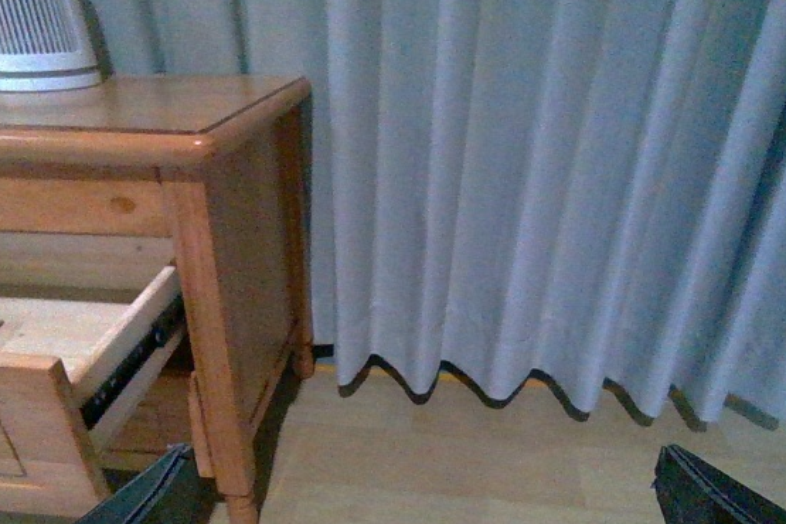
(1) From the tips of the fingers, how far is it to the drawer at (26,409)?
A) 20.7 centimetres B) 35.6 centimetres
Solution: B)
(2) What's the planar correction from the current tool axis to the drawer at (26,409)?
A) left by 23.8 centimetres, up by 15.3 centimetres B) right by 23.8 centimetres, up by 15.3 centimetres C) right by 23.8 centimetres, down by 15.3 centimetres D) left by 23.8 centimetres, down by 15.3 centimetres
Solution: D)
